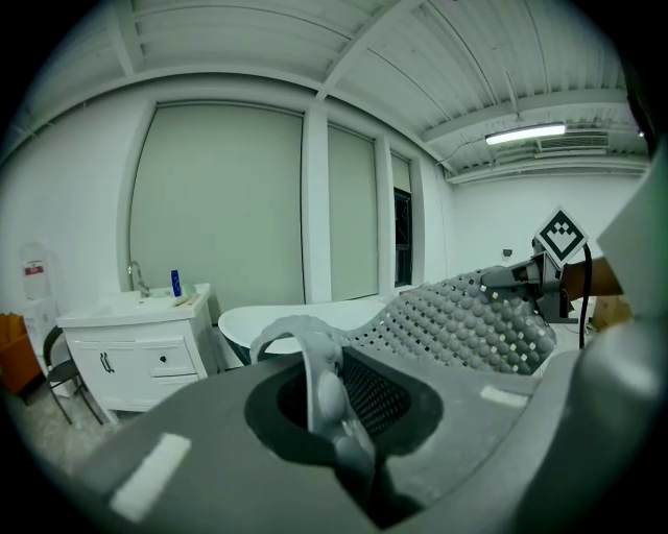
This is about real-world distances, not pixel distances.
Now find how far point column 367, row 158 is from point column 317, row 134. Tell me briefly.
=> 2.3 feet or so.
With point column 367, row 158 as zero, what's the depth of point column 458, row 164? Tell me briefly.
=> Roughly 1.7 feet.
dist point column 269, row 318 to point column 290, row 233? Tell me briefly.
=> ~2.4 feet
How much farther than point column 222, row 231 is point column 458, row 187 from the camera? Tell me briefly.
=> Estimated 4.2 feet.
